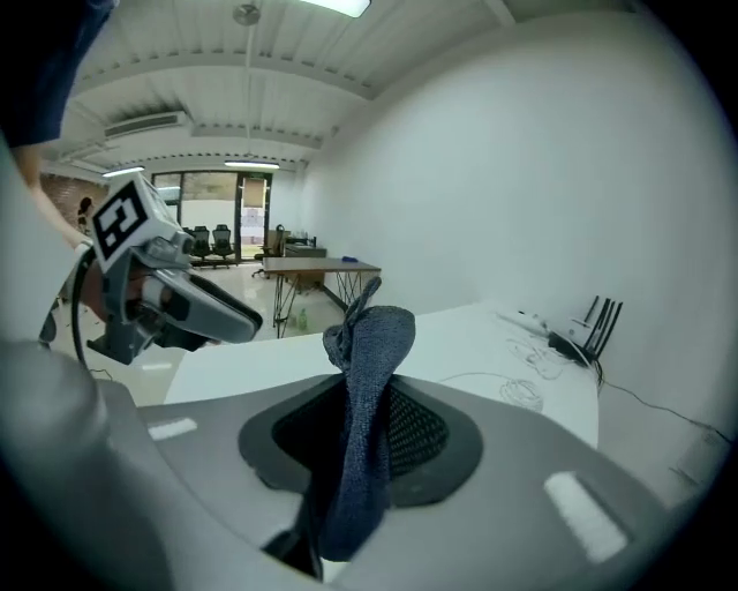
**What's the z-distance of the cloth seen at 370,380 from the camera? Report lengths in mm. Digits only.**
88

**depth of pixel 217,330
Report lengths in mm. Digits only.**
118

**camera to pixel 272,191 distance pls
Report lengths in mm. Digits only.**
3409

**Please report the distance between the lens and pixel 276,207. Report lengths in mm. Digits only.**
3568

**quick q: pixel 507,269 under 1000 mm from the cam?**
yep

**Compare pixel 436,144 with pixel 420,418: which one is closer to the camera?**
pixel 420,418

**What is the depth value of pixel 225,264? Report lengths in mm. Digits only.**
3217

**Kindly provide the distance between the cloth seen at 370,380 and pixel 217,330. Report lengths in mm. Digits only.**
132

